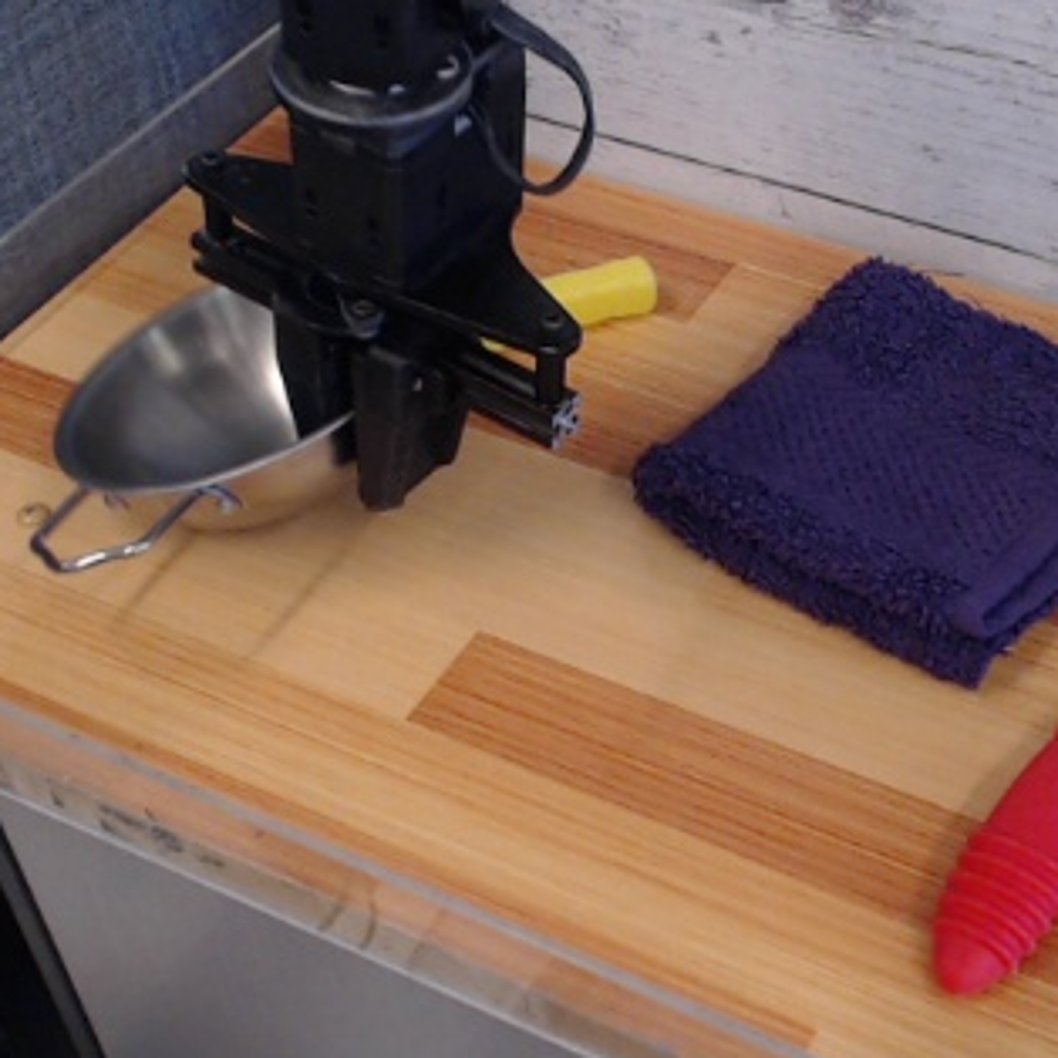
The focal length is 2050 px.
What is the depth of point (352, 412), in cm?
48.2
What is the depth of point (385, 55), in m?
0.401
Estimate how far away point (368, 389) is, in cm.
45.1
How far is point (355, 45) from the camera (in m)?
0.402
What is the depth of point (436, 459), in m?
0.486
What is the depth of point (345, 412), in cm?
48.0
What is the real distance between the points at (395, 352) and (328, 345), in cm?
2.7
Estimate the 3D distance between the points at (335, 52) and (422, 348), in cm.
6.8
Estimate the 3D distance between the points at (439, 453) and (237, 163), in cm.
8.0
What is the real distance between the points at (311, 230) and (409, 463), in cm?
5.7
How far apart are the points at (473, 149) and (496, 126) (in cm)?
0.8
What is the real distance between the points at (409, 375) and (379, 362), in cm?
0.7
